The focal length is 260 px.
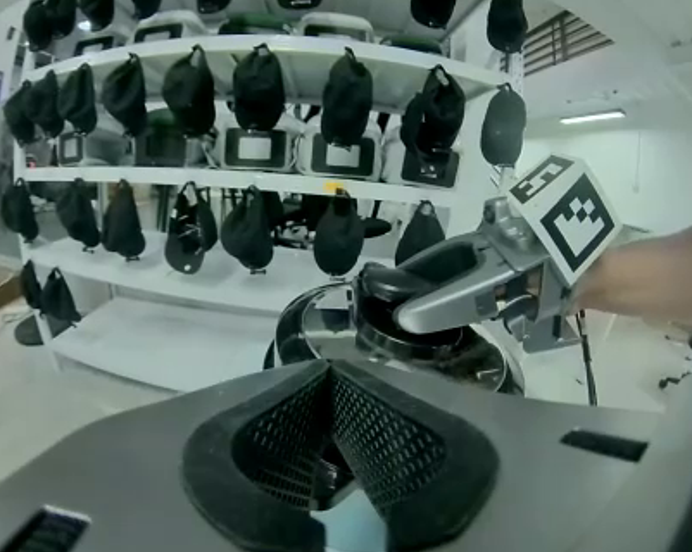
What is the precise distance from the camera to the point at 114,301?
1336 mm

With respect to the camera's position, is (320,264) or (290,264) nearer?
(320,264)

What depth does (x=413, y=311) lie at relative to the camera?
7.84 inches

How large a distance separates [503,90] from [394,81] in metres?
0.37

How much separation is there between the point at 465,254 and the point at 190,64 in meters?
0.81

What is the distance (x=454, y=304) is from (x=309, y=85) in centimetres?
108.6

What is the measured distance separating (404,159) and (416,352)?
0.83 m

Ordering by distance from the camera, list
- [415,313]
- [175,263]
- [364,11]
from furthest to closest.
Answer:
1. [364,11]
2. [175,263]
3. [415,313]

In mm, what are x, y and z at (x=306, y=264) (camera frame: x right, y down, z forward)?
(-172, -46, 1126)

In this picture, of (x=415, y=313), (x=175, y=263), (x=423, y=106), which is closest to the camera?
(x=415, y=313)

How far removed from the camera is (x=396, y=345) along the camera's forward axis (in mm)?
218

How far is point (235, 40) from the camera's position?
52.6 cm

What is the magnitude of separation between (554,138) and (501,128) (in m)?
4.33

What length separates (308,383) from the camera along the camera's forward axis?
0.10 metres

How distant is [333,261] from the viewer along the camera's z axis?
763 millimetres

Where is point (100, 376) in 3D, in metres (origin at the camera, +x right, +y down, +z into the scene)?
(-1.182, 0.555, 0.972)

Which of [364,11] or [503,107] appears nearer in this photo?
[503,107]

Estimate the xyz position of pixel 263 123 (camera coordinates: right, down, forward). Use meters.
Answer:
(-0.230, -0.424, 0.628)

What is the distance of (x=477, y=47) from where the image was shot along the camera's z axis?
81.4cm

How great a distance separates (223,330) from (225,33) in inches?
55.20

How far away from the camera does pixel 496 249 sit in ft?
0.67

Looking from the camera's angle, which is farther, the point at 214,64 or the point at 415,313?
the point at 214,64

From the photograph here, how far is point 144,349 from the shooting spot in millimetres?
1080
